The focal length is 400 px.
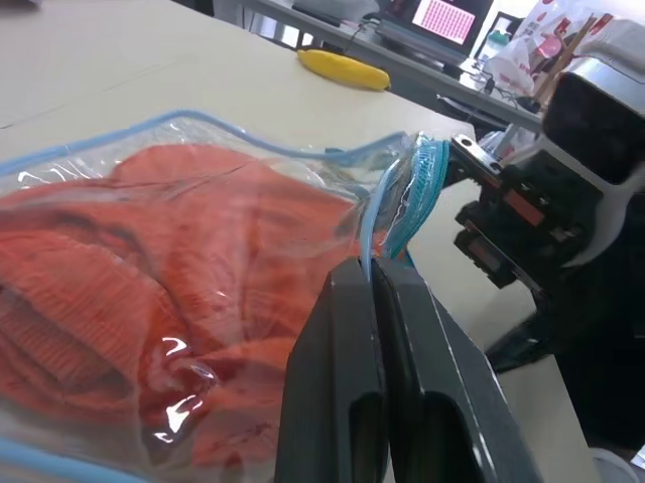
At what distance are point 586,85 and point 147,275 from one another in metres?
0.170

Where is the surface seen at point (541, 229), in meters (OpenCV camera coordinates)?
(0.095, -0.006, 0.171)

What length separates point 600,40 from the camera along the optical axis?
0.145 metres

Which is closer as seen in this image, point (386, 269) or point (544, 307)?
point (386, 269)

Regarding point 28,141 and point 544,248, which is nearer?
point 544,248

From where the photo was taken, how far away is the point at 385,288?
0.077 metres

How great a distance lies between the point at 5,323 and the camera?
0.415 feet

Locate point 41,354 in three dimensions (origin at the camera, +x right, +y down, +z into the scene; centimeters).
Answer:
(-8.9, 3.5, 12.4)

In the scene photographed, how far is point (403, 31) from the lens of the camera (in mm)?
1042

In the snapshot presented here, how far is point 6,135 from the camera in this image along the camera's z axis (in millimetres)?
245

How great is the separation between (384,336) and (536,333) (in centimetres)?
14.7

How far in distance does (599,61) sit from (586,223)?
0.062m

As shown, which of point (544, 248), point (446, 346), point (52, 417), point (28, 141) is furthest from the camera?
point (28, 141)

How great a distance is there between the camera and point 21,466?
4.86 inches

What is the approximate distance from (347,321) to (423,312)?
0.014 metres

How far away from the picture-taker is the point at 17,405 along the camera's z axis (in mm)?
124

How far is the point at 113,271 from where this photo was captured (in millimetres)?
131

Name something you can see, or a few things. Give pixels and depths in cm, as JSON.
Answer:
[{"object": "banana", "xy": [344, 67], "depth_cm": 60.1}]
